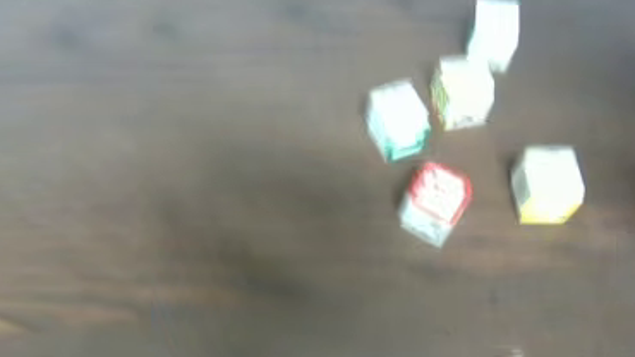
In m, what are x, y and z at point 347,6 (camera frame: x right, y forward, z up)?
(0.023, 0.479, 0.144)

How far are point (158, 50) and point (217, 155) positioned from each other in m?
0.115

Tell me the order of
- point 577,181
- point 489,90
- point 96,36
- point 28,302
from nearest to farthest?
point 28,302
point 577,181
point 489,90
point 96,36

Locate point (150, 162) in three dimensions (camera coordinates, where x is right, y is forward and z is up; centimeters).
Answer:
(-11.9, 38.5, 1.2)

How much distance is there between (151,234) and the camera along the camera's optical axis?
1.167 ft

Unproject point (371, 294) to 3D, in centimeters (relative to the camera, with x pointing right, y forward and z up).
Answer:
(3.2, 34.4, -7.1)

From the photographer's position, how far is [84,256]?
34.4cm

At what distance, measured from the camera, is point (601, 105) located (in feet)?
1.427

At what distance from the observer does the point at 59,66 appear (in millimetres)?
429

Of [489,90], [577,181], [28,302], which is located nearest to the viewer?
[28,302]

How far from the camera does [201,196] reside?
373 millimetres

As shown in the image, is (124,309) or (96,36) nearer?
(124,309)

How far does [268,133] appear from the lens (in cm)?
40.5

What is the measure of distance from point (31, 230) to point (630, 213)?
15.54 inches

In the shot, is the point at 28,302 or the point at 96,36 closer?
the point at 28,302

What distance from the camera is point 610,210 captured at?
1.269 ft

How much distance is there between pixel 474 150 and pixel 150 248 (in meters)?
0.233

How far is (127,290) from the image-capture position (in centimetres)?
33.4

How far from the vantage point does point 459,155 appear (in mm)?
404

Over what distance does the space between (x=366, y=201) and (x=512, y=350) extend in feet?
0.411

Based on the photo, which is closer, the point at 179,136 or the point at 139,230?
the point at 139,230

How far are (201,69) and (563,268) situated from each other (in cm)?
29.0

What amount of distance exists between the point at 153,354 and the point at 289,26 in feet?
0.920
